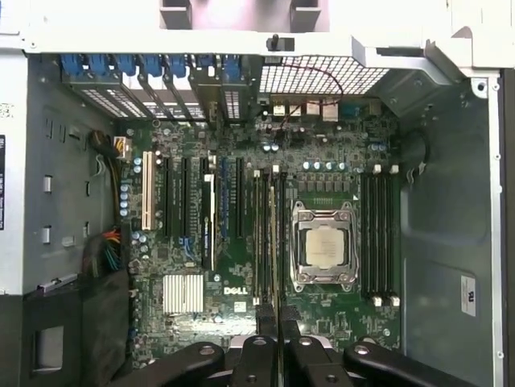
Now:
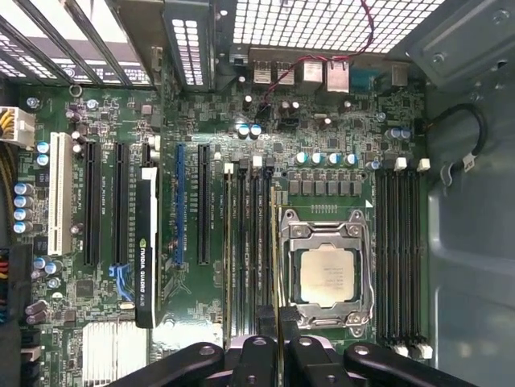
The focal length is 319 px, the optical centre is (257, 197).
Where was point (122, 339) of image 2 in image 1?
[187, 286]
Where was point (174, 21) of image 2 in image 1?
[225, 91]
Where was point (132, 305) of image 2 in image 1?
[193, 264]
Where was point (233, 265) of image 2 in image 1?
[260, 239]
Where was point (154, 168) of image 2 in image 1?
[212, 175]
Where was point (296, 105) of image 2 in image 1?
[302, 129]
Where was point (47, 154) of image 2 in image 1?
[140, 165]
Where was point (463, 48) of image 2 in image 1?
[405, 96]
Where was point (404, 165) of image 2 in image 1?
[379, 170]
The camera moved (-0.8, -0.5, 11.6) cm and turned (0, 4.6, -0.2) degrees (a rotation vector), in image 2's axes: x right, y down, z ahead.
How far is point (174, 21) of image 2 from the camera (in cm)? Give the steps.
In image 1: (225, 91)
Lens distortion: small
Without the rotation = (225, 91) rotated by (0, -4.6, 0.2) degrees = (199, 90)
Shift in y = 90 − 21 = 69 px
Pixels from centre = 90 − 197 = -107 px
Depth = (focal length × move down − pixels from centre × move ahead) ÷ shift = (319 × (-0.5) − (-107) × 11.6) ÷ 69 = (-159.5 − (-1241.2)) ÷ 69 = 1081.7 ÷ 69 = 15.7 cm
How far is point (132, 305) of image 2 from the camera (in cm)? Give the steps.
In image 1: (193, 264)
Lens distortion: small
Without the rotation = (193, 264) rotated by (0, -4.6, 0.2) degrees = (166, 265)
Shift in y = 265 − 305 = -40 px
Pixels from centre = 265 − 197 = 68 px
Depth = (focal length × move down − pixels from centre × move ahead) ÷ shift = (319 × (-0.5) − 68 × 11.6) ÷ (-40) = (-159.5 − 788.8) ÷ (-40) = -948.3 ÷ (-40) = 23.7 cm
